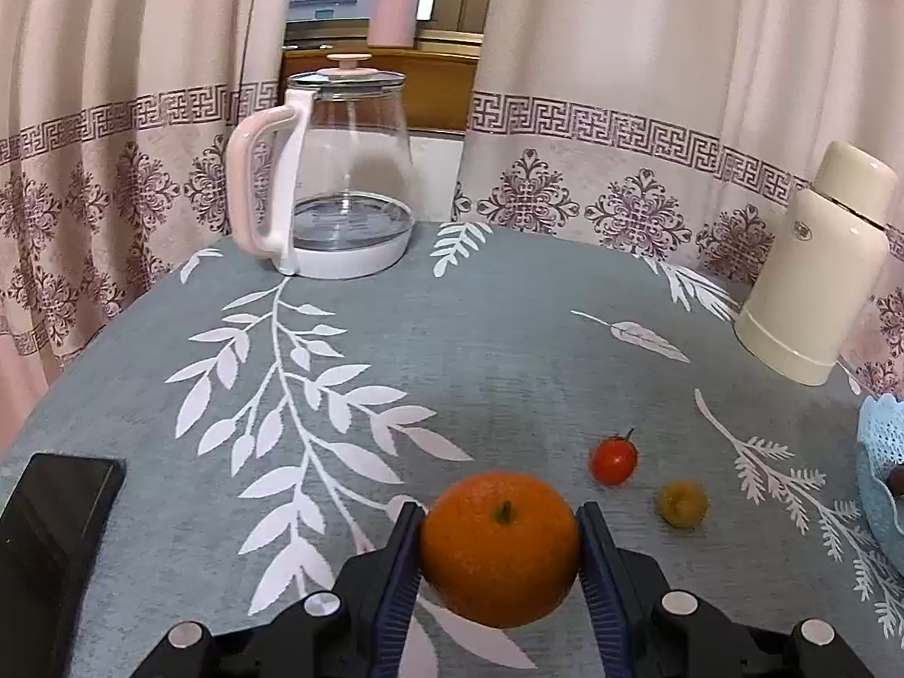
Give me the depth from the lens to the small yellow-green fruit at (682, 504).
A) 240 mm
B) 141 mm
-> A
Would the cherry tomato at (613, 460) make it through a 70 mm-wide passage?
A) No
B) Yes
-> B
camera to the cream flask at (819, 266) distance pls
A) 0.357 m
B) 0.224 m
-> A
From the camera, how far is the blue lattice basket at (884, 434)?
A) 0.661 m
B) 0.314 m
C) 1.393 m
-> B
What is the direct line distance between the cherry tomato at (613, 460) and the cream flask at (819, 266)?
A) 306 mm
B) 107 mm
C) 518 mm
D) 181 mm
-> A
